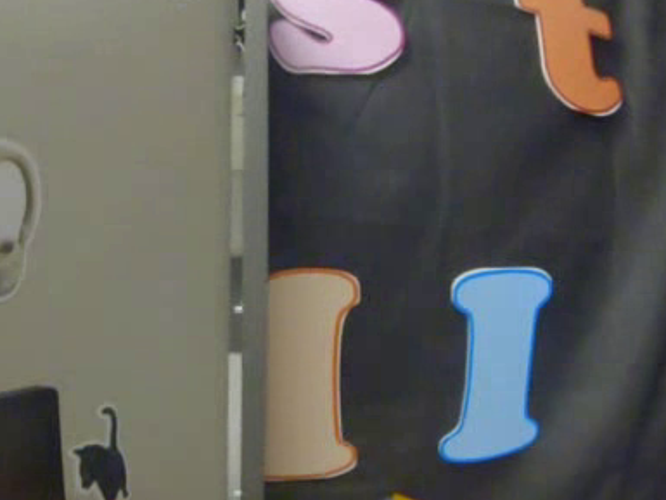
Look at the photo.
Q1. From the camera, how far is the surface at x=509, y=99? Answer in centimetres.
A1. about 75.1 centimetres

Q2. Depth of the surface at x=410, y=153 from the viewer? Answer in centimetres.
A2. about 72.1 centimetres

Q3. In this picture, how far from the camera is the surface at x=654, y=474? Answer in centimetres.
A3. about 79.2 centimetres

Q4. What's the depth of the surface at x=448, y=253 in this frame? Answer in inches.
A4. about 28.7 inches

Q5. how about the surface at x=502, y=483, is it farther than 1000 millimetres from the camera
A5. no

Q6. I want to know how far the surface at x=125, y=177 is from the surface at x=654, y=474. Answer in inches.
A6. about 39.5 inches

